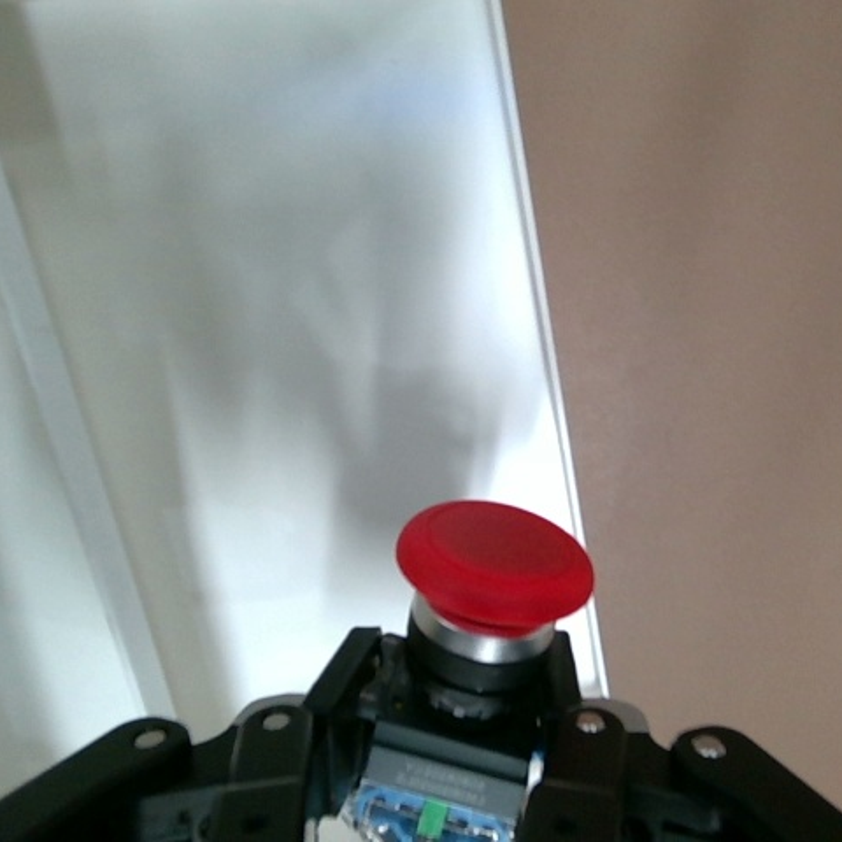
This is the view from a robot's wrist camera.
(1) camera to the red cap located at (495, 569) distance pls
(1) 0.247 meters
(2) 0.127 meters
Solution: (2) 0.127 meters
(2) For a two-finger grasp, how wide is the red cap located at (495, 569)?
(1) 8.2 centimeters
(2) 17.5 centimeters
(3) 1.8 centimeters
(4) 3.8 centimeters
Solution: (4) 3.8 centimeters
